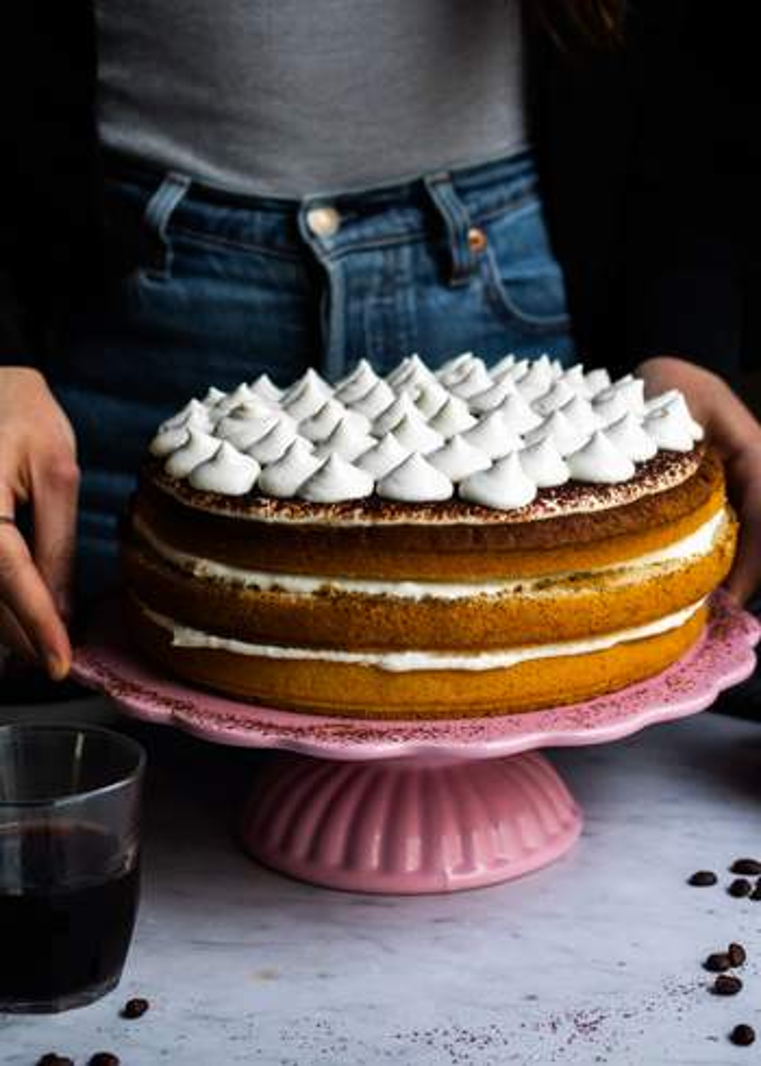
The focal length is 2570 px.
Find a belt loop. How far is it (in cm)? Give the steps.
Location: (453, 225)
Opposite edges: (440, 172), (468, 281)
Apparent span = sqrt((468 - 440)**2 + (281 - 172)**2) = 113 px
True span ~ 5.7 cm
Distance from the camera = focal length * true span / apparent span = 2570 * 5.7 / 113 = 129.6 cm
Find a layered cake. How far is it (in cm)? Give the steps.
Location: (425, 538)
Opposite edges: (125, 555), (733, 525)
Apparent span = sqrt((733 - 125)**2 + (555 - 525)**2) = 609 px
True span ~ 24.3 cm
Distance from the camera = focal length * true span / apparent span = 2570 * 24.3 / 609 = 102.5 cm
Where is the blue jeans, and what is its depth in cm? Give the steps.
Location: (290, 301)
Opposite edges: (51, 379), (542, 222)
Apparent span = sqrt((542 - 51)**2 + (379 - 222)**2) = 515 px
True span ~ 26.4 cm
Distance from the camera = focal length * true span / apparent span = 2570 * 26.4 / 515 = 131.7 cm
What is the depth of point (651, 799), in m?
1.130
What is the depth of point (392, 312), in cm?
131.4
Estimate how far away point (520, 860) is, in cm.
106.2
